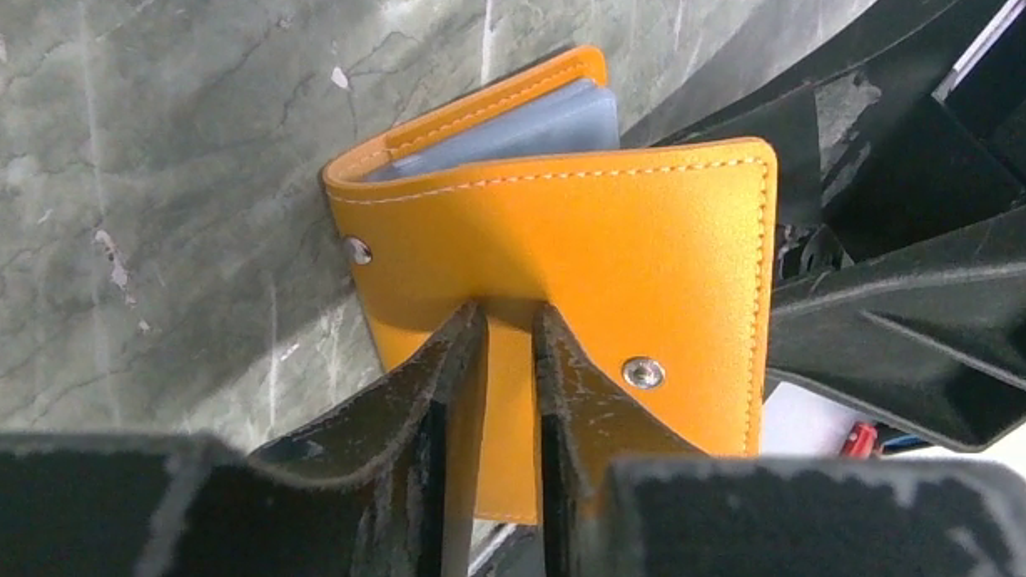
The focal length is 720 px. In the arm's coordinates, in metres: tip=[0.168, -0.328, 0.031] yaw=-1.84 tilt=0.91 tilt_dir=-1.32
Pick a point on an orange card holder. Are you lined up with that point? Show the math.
Orange card holder: at (624, 234)
Where the gripper would land if lowered vertically: (506, 314)
Error right in the picture: about 0.009 m
Error up in the picture: about 0.022 m
Picture right, in the arm's axes = (cos(yaw), sin(yaw)) = (cos(-1.84), sin(-1.84)) = (-0.266, -0.964)
Picture up, in the arm's axes = (-sin(yaw), cos(yaw)) = (0.964, -0.266)
Move = error right * picture right + error up * picture up = 0.009 * (-0.266, -0.964) + 0.022 * (0.964, -0.266) = (0.019, -0.015) m
Target = tip + move = (0.168, -0.328) + (0.019, -0.015) = (0.187, -0.343) m
Length of the move = sqrt(0.019^2 + (-0.015)^2) = 0.024 m
Lined up (within 0.02 m)? 0.024 >= 0.02, so no
